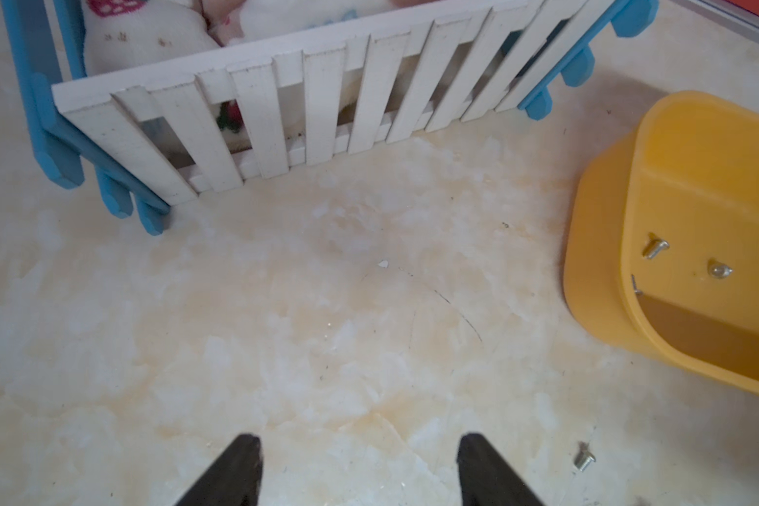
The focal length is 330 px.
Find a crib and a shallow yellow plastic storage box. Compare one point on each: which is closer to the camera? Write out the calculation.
Crib: at (535, 23), depth ≈ 17.3 cm
Shallow yellow plastic storage box: at (692, 284), depth ≈ 26.0 cm
Depths: 17.3 < 26.0
Closer to the camera: crib
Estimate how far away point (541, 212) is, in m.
0.256
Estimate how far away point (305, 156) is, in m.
0.224
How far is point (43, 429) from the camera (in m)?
0.193
